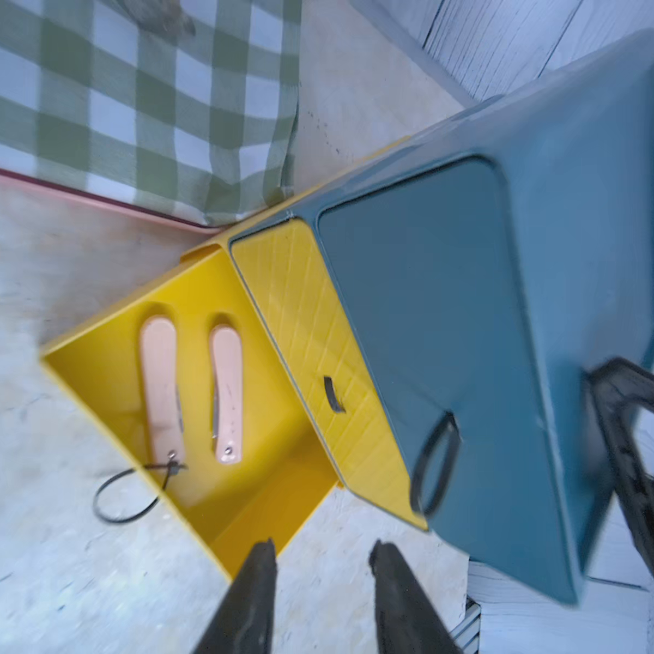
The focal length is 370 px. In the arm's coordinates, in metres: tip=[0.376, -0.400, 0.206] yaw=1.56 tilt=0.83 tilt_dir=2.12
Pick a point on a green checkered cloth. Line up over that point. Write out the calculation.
Green checkered cloth: at (62, 84)
Going straight down, the gripper lands at: (110, 413)
Error right in the picture ≈ -0.021 m
Error up in the picture ≈ 0.177 m
Picture right, in the arm's axes = (cos(yaw), sin(yaw)) = (cos(1.56), sin(1.56)) = (0.011, 1.000)
Picture up, in the arm's axes = (-sin(yaw), cos(yaw)) = (-1.000, 0.011)
Move = error right × picture right + error up × picture up = -0.021 × (0.011, 1.000) + 0.177 × (-1.000, 0.011) = (-0.177, -0.019) m
New position = tip + move = (0.376, -0.400) + (-0.177, -0.019) = (0.199, -0.419) m
Distance to move = √((-0.177)² + (-0.019)²) = 0.178 m
Lined up to begin with (within 0.02 m)? 0.178 ≥ 0.02, so no
